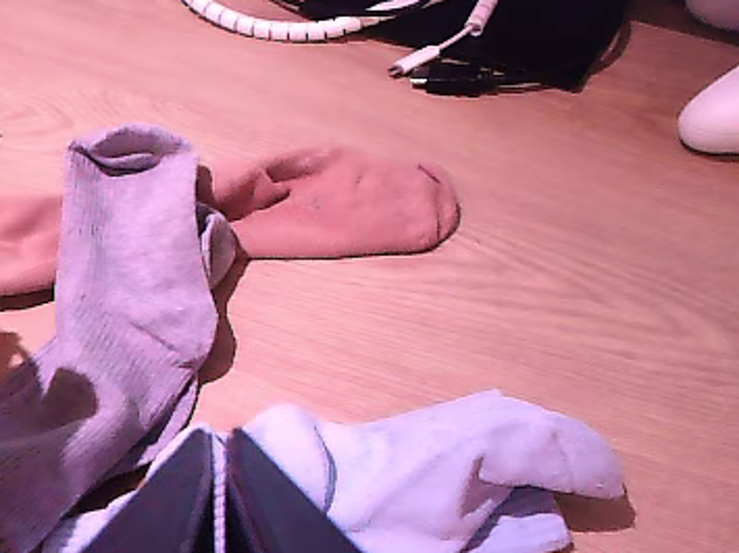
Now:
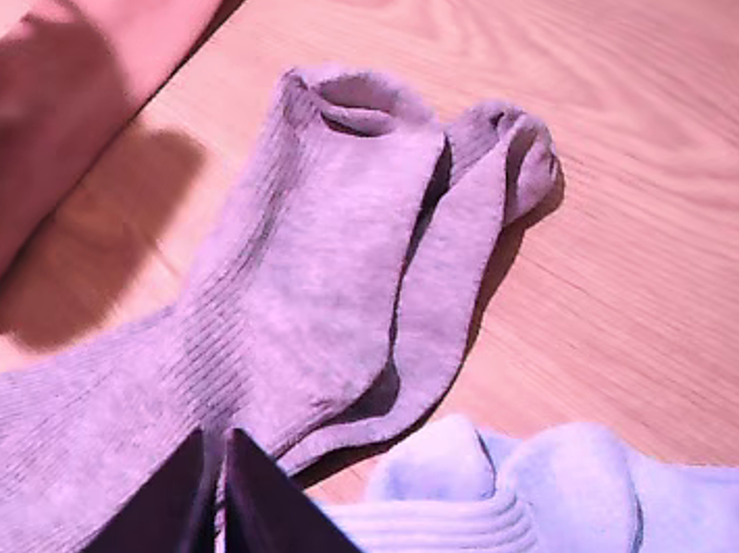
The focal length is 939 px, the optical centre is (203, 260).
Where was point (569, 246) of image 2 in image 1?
[257, 298]
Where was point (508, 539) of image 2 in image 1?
hidden
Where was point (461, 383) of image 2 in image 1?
[201, 409]
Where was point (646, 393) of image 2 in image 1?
[326, 385]
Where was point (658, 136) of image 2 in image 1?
[302, 213]
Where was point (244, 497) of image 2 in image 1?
on the gripper
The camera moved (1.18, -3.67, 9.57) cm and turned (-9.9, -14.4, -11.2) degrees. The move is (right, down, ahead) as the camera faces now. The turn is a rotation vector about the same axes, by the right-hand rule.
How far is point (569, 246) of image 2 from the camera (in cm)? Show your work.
Match in image 1: (257, 298)
Lens distortion: small
Without the rotation = (257, 298) rotated by (9.9, 14.4, 11.2) degrees = (510, 168)
Disparity in y = 168 - 246 = -78 px
Pixels from centre = 168 - 260 = -92 px
Depth = (focal length * move down - pixels from centre * move ahead) / disparity = (939 * (-3.67) - (-92) * 9.57) / (-78) = (-3446.13 - (-880.44)) / (-78) = -2565.69 / (-78) = 32.9 cm
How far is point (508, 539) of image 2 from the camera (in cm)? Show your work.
Match in image 1: hidden, so can't triangulate
Depth: about 23.0 cm
